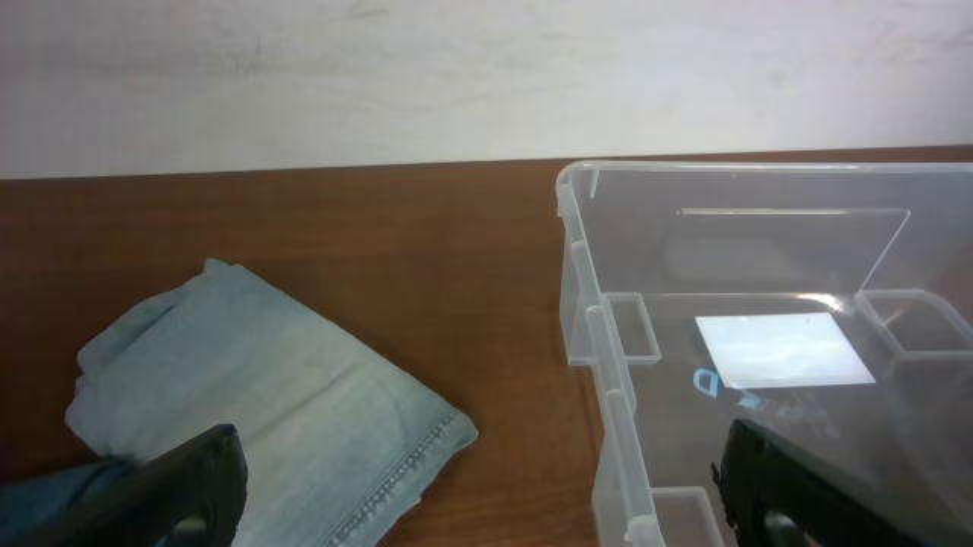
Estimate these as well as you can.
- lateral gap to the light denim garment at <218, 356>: 7.5 in to the left
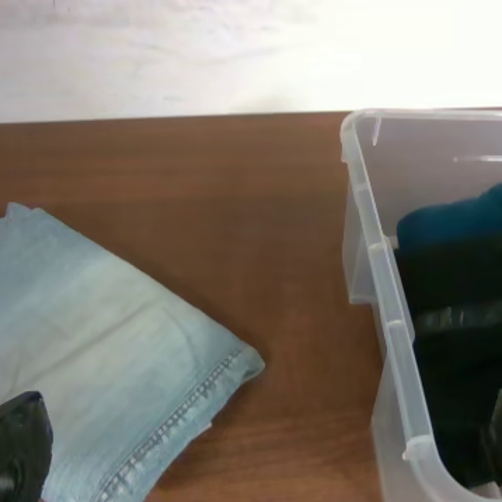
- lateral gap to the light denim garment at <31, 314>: 7.0 in to the left
